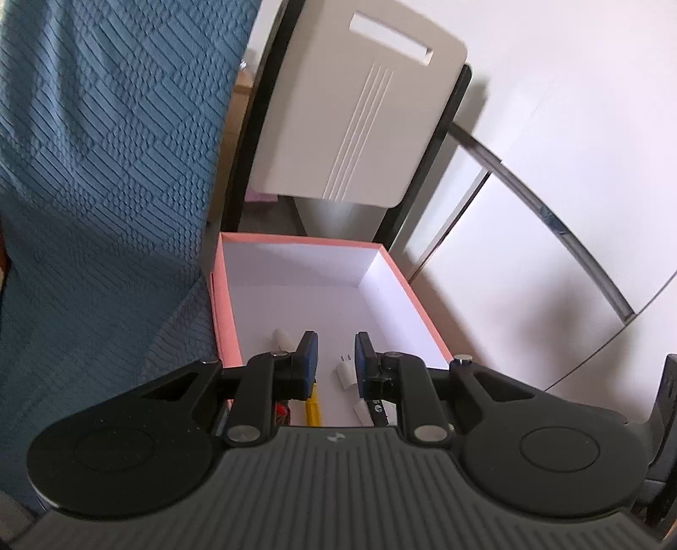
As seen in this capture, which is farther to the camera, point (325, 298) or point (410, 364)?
point (325, 298)

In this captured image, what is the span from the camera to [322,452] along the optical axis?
56 mm

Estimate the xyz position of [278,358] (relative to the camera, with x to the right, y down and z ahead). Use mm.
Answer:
(-19, 28, 101)

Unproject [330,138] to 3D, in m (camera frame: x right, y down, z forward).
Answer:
(-0.009, -0.199, 0.444)

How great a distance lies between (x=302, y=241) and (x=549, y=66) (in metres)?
0.567

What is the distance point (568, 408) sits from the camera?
5.8cm

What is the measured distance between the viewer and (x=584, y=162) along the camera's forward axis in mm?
363

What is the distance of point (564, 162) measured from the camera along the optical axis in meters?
0.397

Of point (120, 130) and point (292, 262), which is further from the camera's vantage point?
point (292, 262)

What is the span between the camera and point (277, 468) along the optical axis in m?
0.051

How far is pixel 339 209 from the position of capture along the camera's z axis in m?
1.040

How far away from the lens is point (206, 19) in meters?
0.257

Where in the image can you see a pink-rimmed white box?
(405, 279)

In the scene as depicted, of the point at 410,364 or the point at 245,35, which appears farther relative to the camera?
the point at 245,35

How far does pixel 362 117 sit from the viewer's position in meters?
0.439

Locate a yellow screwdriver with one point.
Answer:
(313,405)

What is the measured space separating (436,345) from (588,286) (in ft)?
0.869

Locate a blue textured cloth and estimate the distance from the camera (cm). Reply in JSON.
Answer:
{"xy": [105, 169], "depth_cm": 32.3}

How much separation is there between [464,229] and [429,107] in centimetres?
24.1

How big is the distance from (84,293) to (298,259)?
0.378 meters

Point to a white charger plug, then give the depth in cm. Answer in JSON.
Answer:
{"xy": [345, 372], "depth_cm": 47.3}
